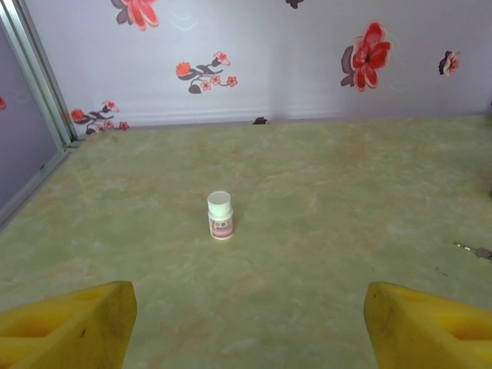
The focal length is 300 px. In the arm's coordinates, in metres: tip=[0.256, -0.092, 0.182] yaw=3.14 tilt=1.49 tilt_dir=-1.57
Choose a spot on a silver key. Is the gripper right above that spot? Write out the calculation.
Silver key: pixel (480, 253)
Spot straight below the gripper: below the picture
Error right in the picture: about 0.237 m
Error up in the picture: about 0.161 m
Picture right, in the arm's axes = (cos(yaw), sin(yaw)) = (cos(3.14), sin(3.14)) = (-1.000, 0.002)
Picture up, in the arm's axes = (-sin(yaw), cos(yaw)) = (-0.002, -1.000)
Move = error right * picture right + error up * picture up = 0.237 * (-1.000, 0.002) + 0.161 * (-0.002, -1.000) = (-0.237, -0.161) m
Target = tip + move = (0.256, -0.092) + (-0.237, -0.161) = (0.019, -0.253) m
Length of the move = sqrt((-0.237)^2 + (-0.161)^2) = 0.287 m
Lined up (within 0.02 m)? 0.287 >= 0.02, so no
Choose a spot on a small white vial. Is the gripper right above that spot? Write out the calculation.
Small white vial: pixel (221, 226)
Spot straight below the gripper: below the picture
Error right in the picture: about -0.035 m
Error up in the picture: about 0.189 m
Picture right, in the arm's axes = (cos(yaw), sin(yaw)) = (cos(3.14), sin(3.14)) = (-1.000, 0.002)
Picture up, in the arm's axes = (-sin(yaw), cos(yaw)) = (-0.002, -1.000)
Move = error right * picture right + error up * picture up = -0.035 * (-1.000, 0.002) + 0.189 * (-0.002, -1.000) = (0.035, -0.189) m
Target = tip + move = (0.256, -0.092) + (0.035, -0.189) = (0.291, -0.281) m
Length of the move = sqrt(0.035^2 + (-0.189)^2) = 0.192 m
Lined up (within 0.02 m)? 0.192 >= 0.02, so no
